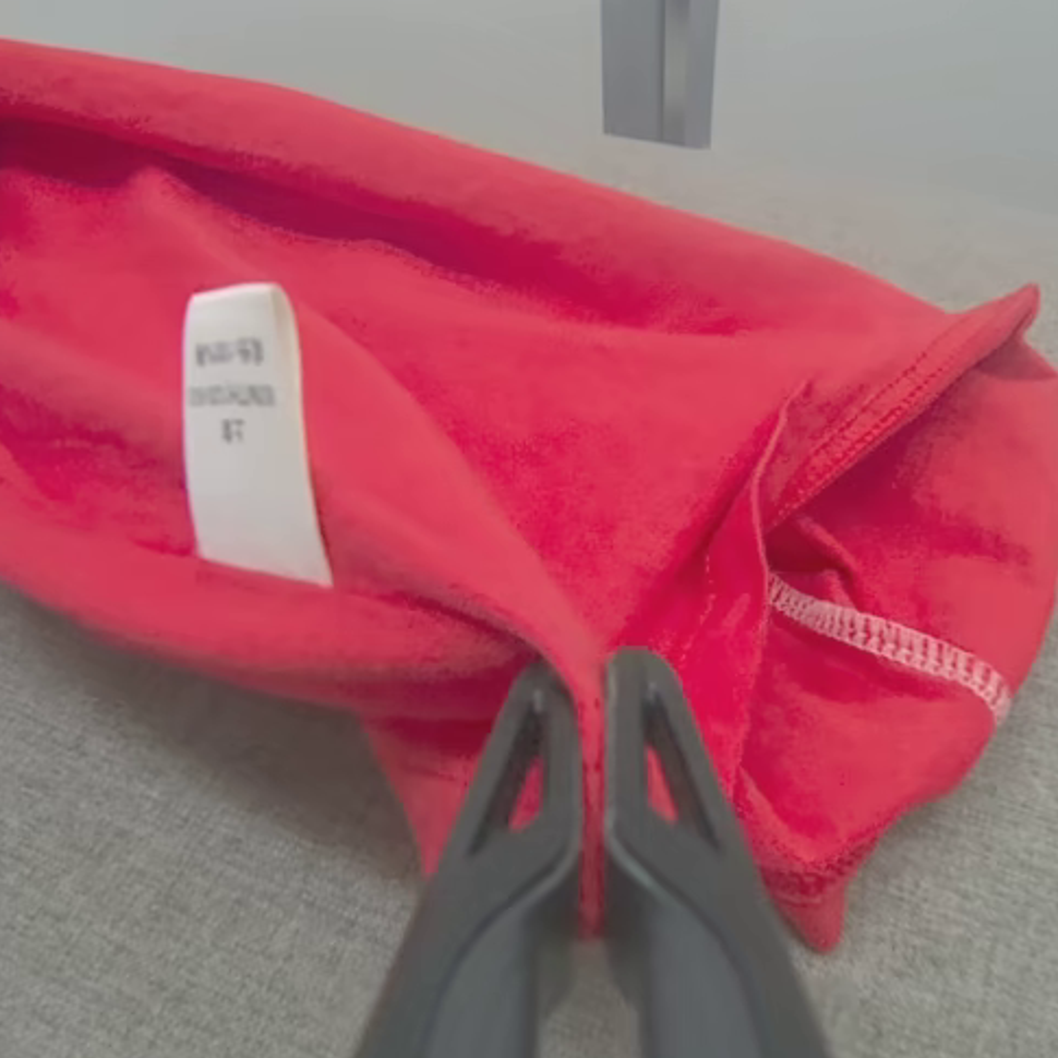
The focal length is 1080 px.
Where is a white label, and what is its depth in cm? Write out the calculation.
Position in the image: (243, 382)
Endpoints: (224, 289), (264, 572)
Span in pixels = sqrt((264 - 224)^2 + (572 - 289)^2) = 286 px
Actual span ≈ 3.3 cm
Depth = focal length * actual span / span in pixels = 1080 * 3.3 / 286 = 12.5 cm
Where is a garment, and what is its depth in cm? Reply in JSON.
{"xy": [679, 448], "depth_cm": 17.2}
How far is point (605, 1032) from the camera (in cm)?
14.5
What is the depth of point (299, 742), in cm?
18.1
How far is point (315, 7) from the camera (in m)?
0.72
